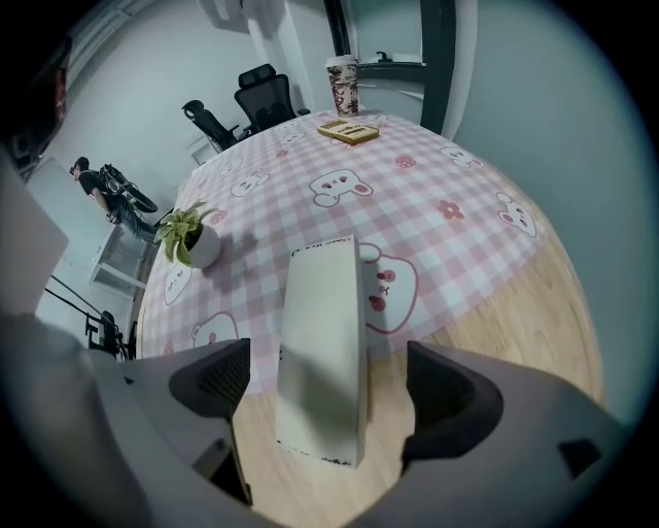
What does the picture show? A gripper's view of a table with a checked cloth, a pale box and a few other items in an office-like room.
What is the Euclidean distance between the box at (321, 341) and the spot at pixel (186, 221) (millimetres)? 199 millimeters
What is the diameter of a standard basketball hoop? About 46 cm (18 inches)
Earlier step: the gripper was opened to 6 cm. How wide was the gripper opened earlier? It was opened to 6 cm.
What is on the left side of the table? A small potted plant
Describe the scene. A two-jawed gripper is held over a wooden table partly covered by a pink and white checked cloth with cartoon animals. A long pale box, a small potted plant, a patterned cup and a small yellowish item are on the table. Black office chairs and a person stand out against the pale walls in the background.
